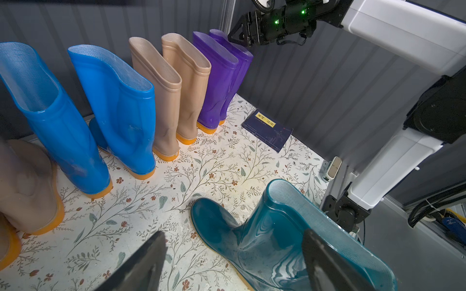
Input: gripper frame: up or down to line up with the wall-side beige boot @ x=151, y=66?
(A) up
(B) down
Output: (A) up
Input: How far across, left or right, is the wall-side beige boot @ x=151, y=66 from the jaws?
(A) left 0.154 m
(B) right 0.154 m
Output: (A) left 0.154 m
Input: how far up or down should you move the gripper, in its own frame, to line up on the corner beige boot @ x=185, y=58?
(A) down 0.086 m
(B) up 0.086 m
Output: (B) up 0.086 m
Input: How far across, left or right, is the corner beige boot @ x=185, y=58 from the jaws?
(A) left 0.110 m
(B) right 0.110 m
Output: (A) left 0.110 m
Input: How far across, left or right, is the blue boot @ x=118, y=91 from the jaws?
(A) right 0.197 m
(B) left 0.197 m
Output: (B) left 0.197 m
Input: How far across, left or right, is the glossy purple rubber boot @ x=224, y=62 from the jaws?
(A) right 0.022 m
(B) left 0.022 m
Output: (B) left 0.022 m
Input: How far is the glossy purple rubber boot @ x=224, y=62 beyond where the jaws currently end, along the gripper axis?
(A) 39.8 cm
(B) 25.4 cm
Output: (A) 39.8 cm
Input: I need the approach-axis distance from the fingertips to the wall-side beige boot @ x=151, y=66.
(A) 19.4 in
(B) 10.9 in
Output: (B) 10.9 in
